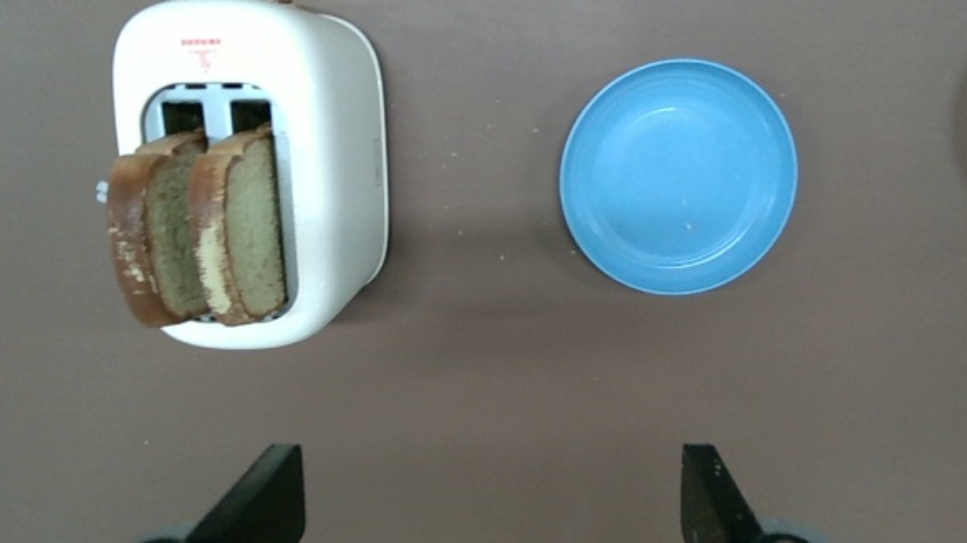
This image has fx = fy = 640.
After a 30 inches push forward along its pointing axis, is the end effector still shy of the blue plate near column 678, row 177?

no

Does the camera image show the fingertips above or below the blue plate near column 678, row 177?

below

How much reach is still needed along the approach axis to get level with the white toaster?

about 10 inches

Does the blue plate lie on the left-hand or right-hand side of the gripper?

right

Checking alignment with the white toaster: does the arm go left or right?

left

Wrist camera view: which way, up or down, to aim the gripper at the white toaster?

up

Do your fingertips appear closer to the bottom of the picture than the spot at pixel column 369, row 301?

yes

